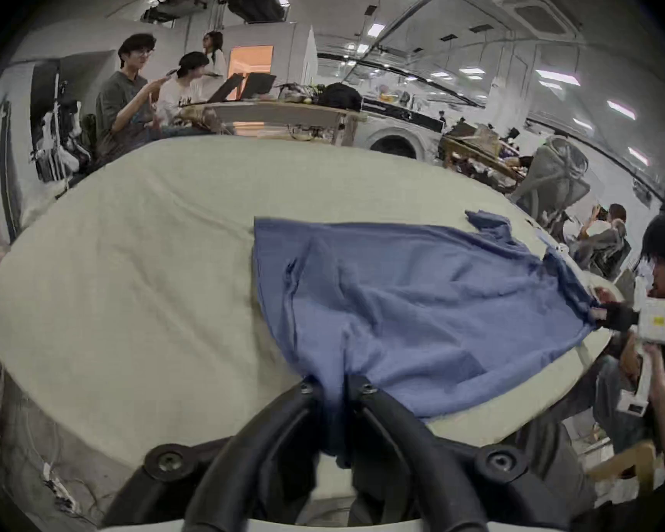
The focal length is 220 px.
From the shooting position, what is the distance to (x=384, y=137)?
49.80 inches

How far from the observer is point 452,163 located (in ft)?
4.571

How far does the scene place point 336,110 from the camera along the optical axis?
3.415 ft

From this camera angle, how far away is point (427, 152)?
131.7 cm

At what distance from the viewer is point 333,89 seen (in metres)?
1.035

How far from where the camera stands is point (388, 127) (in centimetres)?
121.0

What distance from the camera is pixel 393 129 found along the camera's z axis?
1217mm

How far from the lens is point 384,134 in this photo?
4.100 feet

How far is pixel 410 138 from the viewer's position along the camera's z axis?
1256mm
